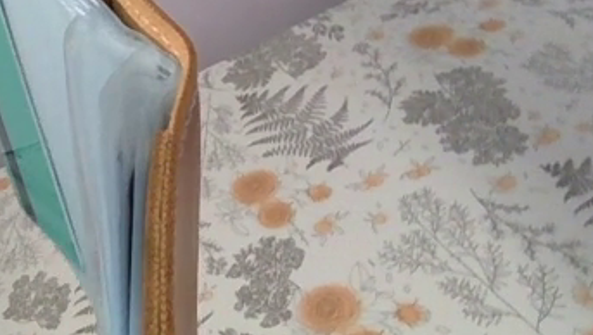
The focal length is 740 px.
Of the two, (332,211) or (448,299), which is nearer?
(448,299)

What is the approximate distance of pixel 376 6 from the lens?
0.810 meters

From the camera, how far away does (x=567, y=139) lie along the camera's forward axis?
1.982 ft

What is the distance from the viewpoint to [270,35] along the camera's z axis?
0.857 metres

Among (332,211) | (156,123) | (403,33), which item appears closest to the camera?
(156,123)

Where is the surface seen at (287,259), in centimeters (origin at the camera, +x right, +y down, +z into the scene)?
(-0.9, 6.9, 56.9)

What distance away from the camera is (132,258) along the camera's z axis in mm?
86

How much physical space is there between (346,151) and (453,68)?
0.132 m

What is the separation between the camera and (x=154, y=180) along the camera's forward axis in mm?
89

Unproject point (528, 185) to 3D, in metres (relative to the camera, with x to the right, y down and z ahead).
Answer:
(0.161, 0.012, 0.578)

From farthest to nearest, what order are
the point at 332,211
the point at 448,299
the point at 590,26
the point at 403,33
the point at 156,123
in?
the point at 403,33, the point at 590,26, the point at 332,211, the point at 448,299, the point at 156,123

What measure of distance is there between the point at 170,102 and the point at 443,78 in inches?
24.27

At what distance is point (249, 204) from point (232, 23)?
0.281m

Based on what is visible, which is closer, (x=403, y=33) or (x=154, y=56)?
(x=154, y=56)

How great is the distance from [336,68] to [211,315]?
300 millimetres

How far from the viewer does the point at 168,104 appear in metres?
0.095

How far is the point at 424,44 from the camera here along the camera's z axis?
73.6 cm

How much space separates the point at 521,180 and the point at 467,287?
106mm

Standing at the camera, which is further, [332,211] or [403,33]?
[403,33]

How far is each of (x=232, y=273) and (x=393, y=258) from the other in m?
0.117

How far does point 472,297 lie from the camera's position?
0.515 metres

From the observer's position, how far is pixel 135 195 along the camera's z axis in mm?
89

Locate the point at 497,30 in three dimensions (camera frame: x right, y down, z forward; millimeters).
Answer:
(178, -127, 728)
